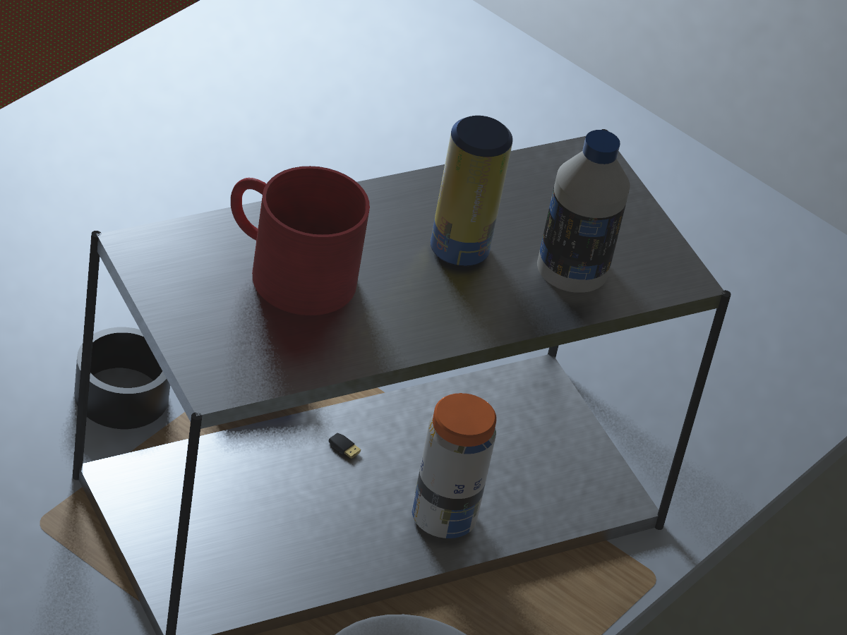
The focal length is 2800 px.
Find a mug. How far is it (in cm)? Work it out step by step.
Location: (305, 238)
Endpoints: (292, 167), (323, 313)
Apparent size = sqrt((323 - 292)^2 + (313 - 167)^2) = 149 px
Physical size ≈ 12.6 cm
Depth = focal length * physical size / apparent size = 2800 * 12.6 / 149 = 236.8 cm
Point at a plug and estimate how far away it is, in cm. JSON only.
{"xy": [344, 445], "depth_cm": 266.4}
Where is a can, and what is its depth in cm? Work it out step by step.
Location: (471, 190)
Endpoints: (441, 185), (500, 196)
Apparent size = sqrt((500 - 441)^2 + (196 - 185)^2) = 60 px
Physical size ≈ 5.1 cm
Depth = focal length * physical size / apparent size = 2800 * 5.1 / 60 = 238.0 cm
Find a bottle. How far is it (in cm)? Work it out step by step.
Location: (584, 216)
Endpoints: (550, 202), (622, 219)
Apparent size = sqrt((622 - 550)^2 + (219 - 202)^2) = 74 px
Physical size ≈ 6.3 cm
Depth = focal length * physical size / apparent size = 2800 * 6.3 / 74 = 238.4 cm
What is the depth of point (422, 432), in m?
2.70
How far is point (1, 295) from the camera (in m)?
2.78
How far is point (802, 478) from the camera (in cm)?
275.7
